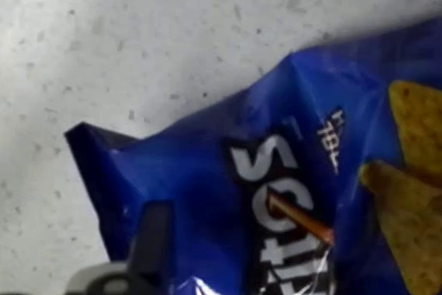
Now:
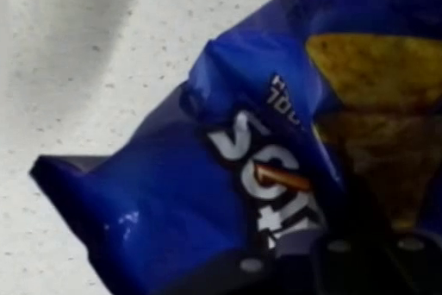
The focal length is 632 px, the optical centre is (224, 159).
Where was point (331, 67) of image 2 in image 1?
moved
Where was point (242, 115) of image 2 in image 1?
moved
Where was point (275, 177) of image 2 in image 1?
moved
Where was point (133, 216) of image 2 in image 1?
moved
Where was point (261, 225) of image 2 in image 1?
moved
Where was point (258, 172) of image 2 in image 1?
moved
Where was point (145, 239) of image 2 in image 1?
moved
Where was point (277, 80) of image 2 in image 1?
moved
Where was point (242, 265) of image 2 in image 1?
on the gripper
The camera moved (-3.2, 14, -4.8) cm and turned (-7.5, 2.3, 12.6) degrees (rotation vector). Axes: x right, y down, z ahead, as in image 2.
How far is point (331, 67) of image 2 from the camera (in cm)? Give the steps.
Match in image 1: it moved, so can't triangulate
Depth ~ 14.4 cm
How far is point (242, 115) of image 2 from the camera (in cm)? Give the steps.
Match in image 1: it moved, so can't triangulate
Depth ~ 15.3 cm
